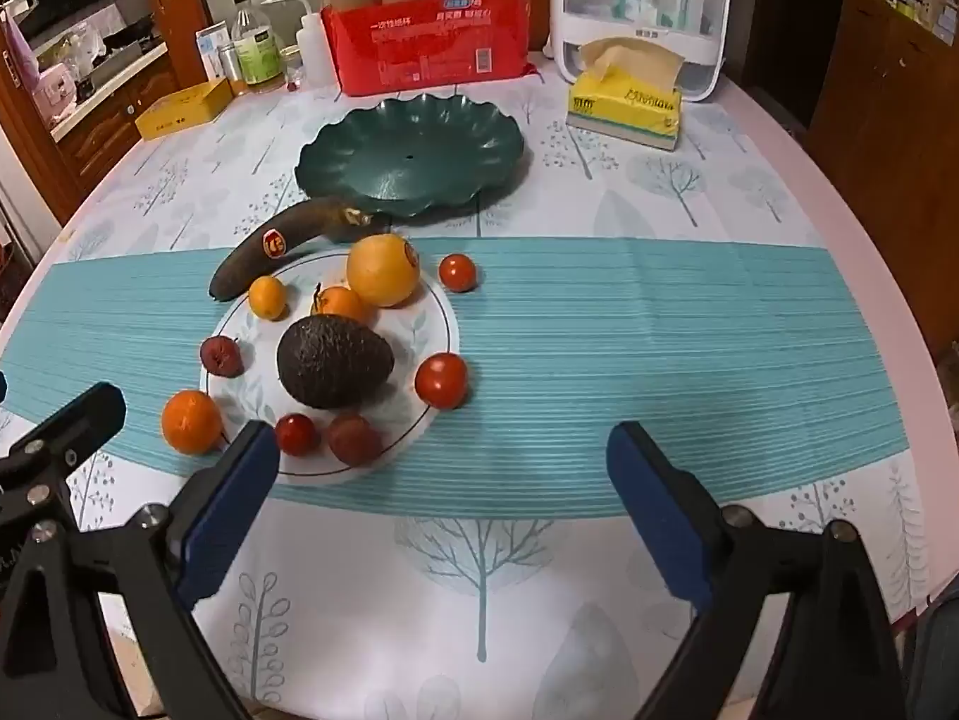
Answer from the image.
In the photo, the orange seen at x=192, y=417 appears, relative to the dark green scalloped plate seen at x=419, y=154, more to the left.
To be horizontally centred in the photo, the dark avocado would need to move right.
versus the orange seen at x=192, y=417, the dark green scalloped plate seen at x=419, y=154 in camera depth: farther
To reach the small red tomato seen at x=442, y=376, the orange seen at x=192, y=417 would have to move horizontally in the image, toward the right.
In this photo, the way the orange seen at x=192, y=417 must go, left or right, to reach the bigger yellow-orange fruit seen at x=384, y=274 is right.
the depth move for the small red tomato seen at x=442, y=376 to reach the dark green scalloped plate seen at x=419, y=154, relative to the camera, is farther
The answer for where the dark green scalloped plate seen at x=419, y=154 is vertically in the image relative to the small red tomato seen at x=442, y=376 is up.
